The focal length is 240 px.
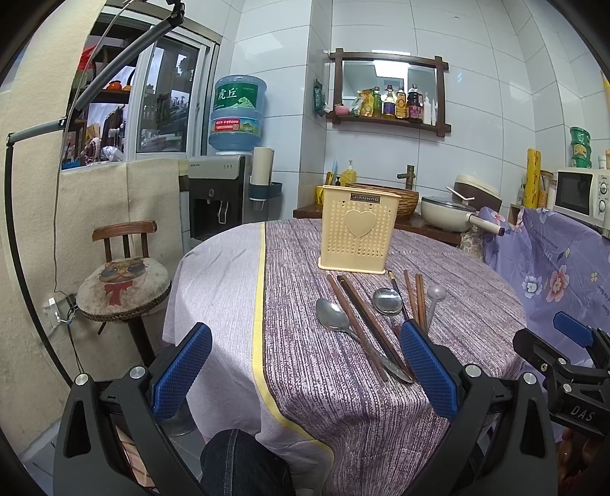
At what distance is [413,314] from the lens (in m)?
0.302

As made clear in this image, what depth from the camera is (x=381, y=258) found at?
42.6 centimetres

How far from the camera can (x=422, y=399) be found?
0.544ft

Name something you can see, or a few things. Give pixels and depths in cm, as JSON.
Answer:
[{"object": "pale cloth", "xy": [225, 289], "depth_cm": 34.1}]

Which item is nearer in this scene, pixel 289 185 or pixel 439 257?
pixel 439 257

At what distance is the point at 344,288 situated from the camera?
365 millimetres

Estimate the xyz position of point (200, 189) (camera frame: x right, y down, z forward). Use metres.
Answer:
(-0.489, -0.308, 0.977)

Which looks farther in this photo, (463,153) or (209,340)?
(463,153)

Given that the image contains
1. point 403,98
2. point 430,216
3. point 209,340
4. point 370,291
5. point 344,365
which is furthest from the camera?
point 403,98

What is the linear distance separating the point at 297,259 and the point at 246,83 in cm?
88.4

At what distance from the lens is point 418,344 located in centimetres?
8.7

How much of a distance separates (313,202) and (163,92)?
1.051 metres

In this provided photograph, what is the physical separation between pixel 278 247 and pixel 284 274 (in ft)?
0.475

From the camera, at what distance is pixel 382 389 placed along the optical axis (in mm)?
182

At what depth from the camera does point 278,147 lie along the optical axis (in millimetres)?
1079

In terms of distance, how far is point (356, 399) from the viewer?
17.3 centimetres

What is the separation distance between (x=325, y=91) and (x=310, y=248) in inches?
46.40

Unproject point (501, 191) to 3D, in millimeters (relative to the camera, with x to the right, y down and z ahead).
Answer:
(1224, -406, 1041)
